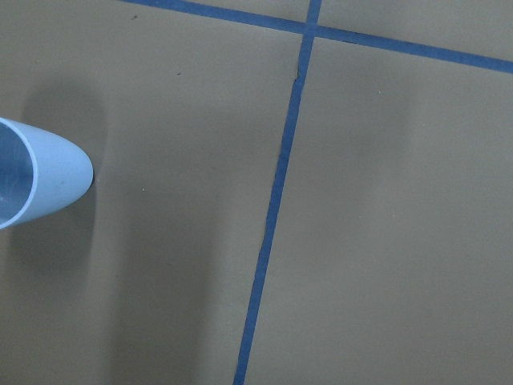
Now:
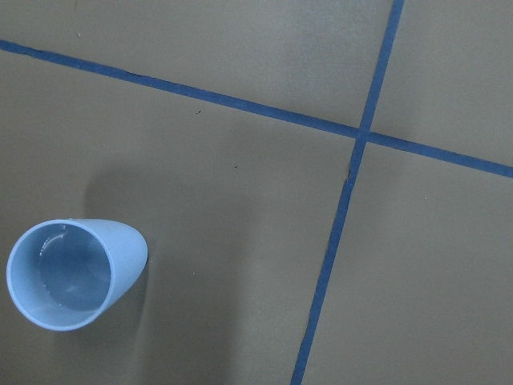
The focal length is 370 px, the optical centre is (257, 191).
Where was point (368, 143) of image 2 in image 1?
[316, 38]
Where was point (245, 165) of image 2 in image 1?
[189, 71]
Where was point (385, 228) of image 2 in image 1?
[339, 127]
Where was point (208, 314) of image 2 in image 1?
[161, 230]
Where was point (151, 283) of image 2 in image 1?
[100, 203]
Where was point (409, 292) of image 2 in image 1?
[366, 192]
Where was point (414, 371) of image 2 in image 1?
[376, 273]
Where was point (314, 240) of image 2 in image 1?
[266, 145]
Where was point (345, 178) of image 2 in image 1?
[295, 77]
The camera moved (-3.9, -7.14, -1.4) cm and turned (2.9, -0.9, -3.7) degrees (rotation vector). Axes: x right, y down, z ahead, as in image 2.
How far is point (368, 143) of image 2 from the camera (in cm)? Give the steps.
Same point in image 1: (316, 38)
Lens distortion: small
Corrected for the turn = (316, 38) rotated by (-2.9, 0.9, 3.7) degrees = (330, 63)
Shift in y = 63 - 143 = -80 px
Pixels from centre = 63 - 191 = -128 px
Depth = (focal length × move down - pixels from centre × move ahead) / shift = (370 × (-7.14) - (-128) × (-1.4)) / (-80) = (-2641.8 - 179.2) / (-80) = -2821 / (-80) = 35.3 cm
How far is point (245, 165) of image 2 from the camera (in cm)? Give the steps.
Same point in image 1: (189, 71)
Lens distortion: small
Corrected for the turn = (189, 71) rotated by (-2.9, 0.9, 3.7) degrees = (203, 88)
Shift in y = 88 - 165 = -77 px
Pixels from centre = 88 - 191 = -103 px
Depth = (focal length × move down - pixels from centre × move ahead) / shift = (370 × (-7.14) - (-103) × (-1.4)) / (-77) = (-2641.8 - 144.2) / (-77) = -2786 / (-77) = 36.2 cm
